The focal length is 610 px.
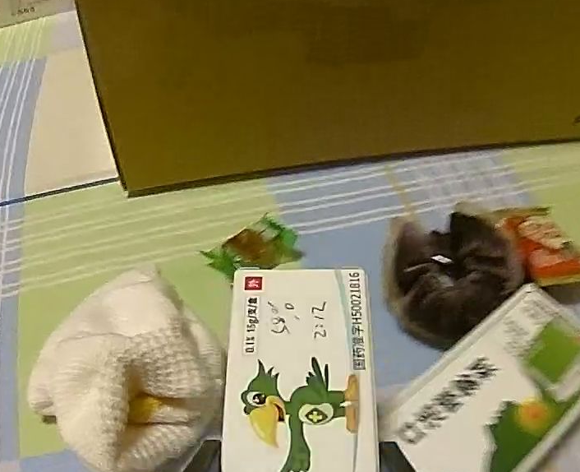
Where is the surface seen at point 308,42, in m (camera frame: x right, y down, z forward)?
(0.009, -0.097, 0.297)

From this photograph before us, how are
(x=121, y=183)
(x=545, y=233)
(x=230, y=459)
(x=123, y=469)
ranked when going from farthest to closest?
(x=121, y=183) → (x=545, y=233) → (x=123, y=469) → (x=230, y=459)

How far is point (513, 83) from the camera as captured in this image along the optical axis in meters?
0.337

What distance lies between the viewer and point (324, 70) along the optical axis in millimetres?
310

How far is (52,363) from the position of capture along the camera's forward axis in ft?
0.715

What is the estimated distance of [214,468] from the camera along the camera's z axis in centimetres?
13.0

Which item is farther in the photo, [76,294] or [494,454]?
[76,294]

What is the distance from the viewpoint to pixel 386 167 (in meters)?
0.363

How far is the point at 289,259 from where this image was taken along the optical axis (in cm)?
31.4

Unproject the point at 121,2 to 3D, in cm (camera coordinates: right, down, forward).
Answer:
(-7.7, -10.9, 26.1)

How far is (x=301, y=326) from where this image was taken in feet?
0.532

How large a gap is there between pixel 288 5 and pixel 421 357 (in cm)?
17.6

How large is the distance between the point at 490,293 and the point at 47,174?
0.271 metres

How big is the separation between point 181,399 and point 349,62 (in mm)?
188

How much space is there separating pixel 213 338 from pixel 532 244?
163mm

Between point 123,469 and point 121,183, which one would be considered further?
point 121,183

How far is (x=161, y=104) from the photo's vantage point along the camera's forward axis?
307 millimetres

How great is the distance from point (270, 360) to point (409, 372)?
0.417 ft

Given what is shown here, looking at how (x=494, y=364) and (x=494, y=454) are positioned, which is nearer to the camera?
(x=494, y=454)

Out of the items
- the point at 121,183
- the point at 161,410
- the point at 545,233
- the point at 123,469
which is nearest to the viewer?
the point at 123,469

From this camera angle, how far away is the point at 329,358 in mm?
155

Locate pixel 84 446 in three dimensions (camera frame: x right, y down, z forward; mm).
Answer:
(-72, 71, 194)
